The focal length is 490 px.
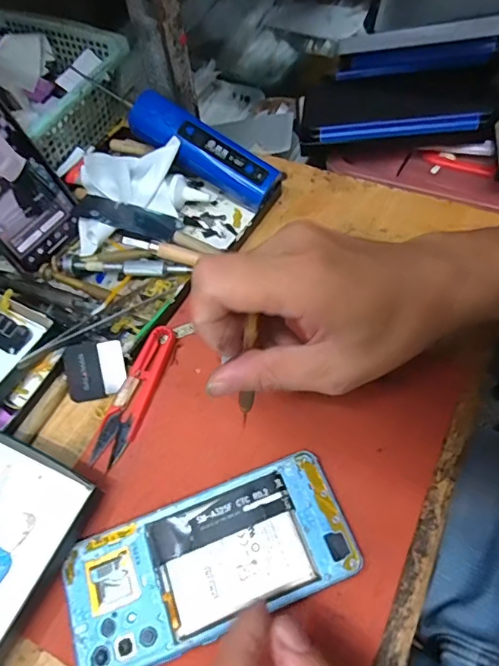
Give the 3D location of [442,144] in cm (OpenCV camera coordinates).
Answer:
(18.4, -18.0, 46.4)

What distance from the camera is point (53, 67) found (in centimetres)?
47.0

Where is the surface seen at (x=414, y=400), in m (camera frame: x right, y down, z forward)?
(0.105, 0.043, 0.311)

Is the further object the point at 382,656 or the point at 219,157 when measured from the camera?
the point at 219,157

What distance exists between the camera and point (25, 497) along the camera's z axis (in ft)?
0.941

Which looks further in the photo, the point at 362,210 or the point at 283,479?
the point at 362,210

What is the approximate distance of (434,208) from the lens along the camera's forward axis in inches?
15.72

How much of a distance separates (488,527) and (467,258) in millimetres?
289

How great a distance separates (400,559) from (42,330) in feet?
0.906

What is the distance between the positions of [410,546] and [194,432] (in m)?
0.143

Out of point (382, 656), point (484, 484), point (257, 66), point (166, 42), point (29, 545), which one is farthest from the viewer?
point (257, 66)

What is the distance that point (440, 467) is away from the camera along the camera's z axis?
294mm

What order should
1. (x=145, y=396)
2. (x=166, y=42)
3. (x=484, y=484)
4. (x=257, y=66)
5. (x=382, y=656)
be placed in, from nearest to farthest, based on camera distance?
(x=382, y=656)
(x=145, y=396)
(x=166, y=42)
(x=484, y=484)
(x=257, y=66)

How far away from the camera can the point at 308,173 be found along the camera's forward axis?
0.433m

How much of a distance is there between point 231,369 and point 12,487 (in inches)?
6.36

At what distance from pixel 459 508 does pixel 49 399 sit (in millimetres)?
361

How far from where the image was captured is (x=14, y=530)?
0.908 feet

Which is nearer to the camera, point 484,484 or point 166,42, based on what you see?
point 166,42

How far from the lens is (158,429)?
0.315 meters

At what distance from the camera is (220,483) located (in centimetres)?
29.4

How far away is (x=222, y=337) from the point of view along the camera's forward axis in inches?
8.56

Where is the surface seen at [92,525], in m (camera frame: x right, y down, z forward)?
(-0.092, 0.113, 0.285)

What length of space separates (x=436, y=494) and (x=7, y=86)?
1.609 feet
